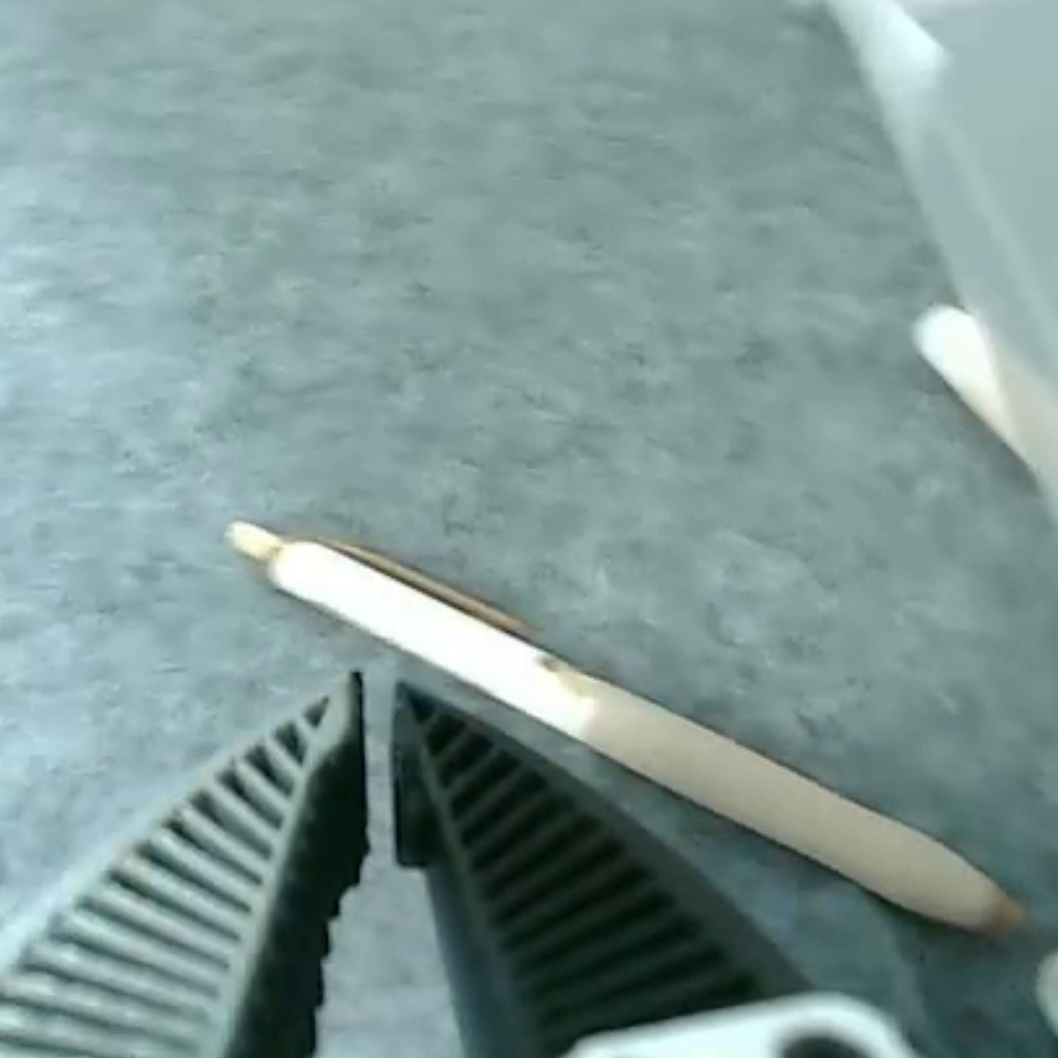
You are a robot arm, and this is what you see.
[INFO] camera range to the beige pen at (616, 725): 0.172m
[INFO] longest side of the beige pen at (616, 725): 0.136m
